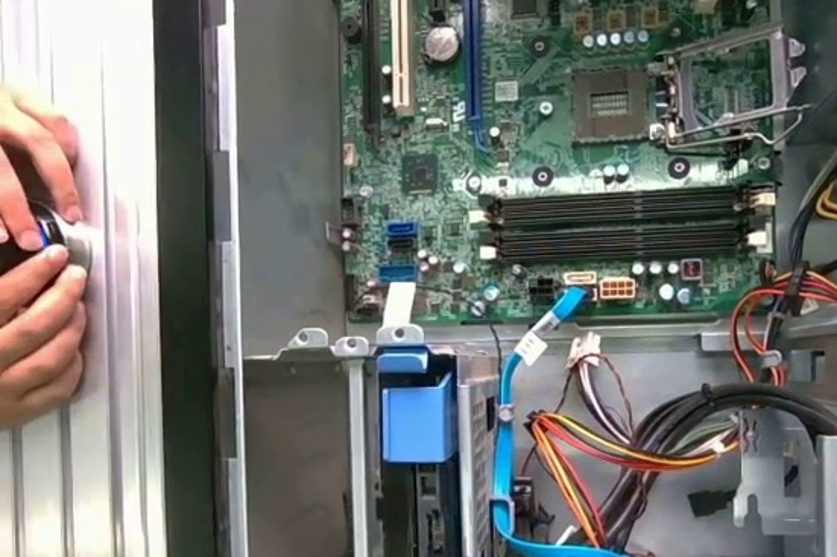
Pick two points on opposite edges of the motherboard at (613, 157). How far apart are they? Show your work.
True size ≈ 24.4 cm
Endpoints: (344, 157), (775, 157)
Size in the image = 775 - 344 = 431 px
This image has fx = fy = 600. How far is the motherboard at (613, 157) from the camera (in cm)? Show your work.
Distance from the camera = focal length · true size / size in the image = 600 · 24.4 / 431 = 34.0 cm
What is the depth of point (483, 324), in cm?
35.7
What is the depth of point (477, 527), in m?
0.232
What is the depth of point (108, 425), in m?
0.412
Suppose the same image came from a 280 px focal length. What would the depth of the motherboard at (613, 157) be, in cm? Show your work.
Distance from the camera = focal length · true size / size in the image = 280 · 24.4 / 431 = 15.9 cm
